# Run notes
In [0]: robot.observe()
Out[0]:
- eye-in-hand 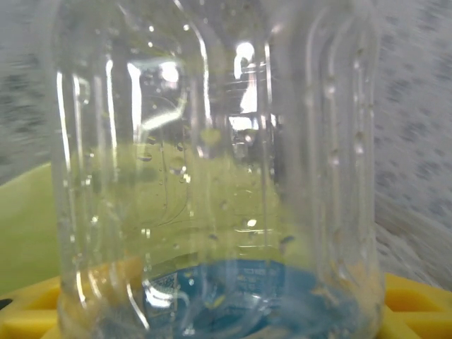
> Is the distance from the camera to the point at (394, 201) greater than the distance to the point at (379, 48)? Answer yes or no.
yes
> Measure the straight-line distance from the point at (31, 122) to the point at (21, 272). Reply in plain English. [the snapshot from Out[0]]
Roughly 13.9 centimeters.
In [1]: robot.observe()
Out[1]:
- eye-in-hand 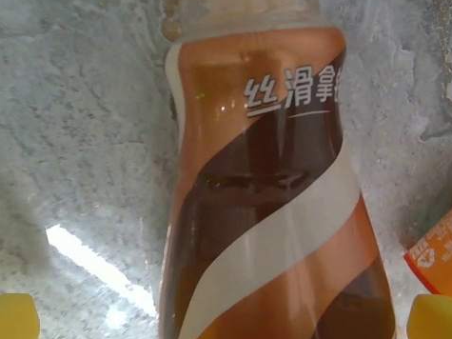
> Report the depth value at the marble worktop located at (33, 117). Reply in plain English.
About 8.8 centimeters.
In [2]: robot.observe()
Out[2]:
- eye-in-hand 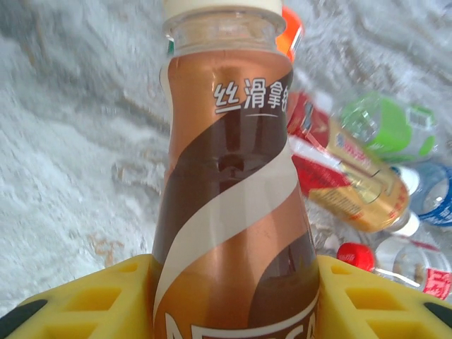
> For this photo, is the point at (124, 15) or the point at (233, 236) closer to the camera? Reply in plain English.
The closer one is the point at (233, 236).
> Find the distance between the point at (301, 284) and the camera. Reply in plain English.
Estimated at 6.5 centimeters.
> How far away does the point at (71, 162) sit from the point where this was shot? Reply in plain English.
The depth is 21.6 centimeters.
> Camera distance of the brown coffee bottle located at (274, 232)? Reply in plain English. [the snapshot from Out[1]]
Depth: 7.3 centimeters.
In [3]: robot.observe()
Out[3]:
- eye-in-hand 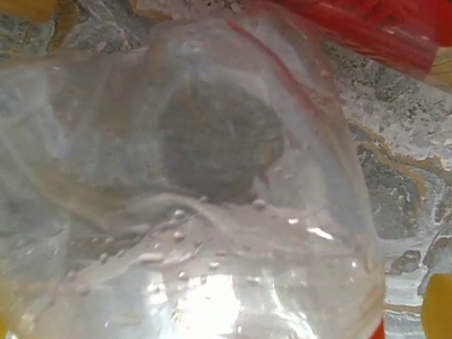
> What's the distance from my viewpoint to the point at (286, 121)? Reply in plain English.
About 10.8 centimeters from the camera.
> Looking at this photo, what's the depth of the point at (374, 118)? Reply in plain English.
That's 11.9 centimeters.
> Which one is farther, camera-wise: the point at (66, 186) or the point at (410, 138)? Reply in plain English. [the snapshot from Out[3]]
The point at (410, 138) sits farther back.
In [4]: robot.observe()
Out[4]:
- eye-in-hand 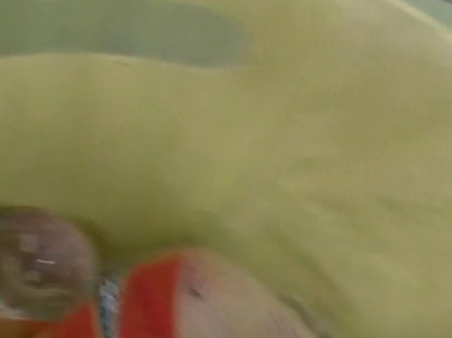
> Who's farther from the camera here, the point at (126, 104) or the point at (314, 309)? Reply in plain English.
The point at (314, 309) is deeper.
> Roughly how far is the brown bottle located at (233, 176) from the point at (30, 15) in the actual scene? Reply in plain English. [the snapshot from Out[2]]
The distance is about 26.2 centimeters.
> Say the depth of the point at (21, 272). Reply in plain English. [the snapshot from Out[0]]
The depth is 25.3 centimeters.
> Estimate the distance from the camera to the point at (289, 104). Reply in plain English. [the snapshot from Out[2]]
That's 21.9 centimeters.
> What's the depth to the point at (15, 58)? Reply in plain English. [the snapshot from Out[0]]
Approximately 19.8 centimeters.
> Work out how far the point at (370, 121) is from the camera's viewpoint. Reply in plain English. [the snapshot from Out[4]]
It's 18.0 centimeters away.
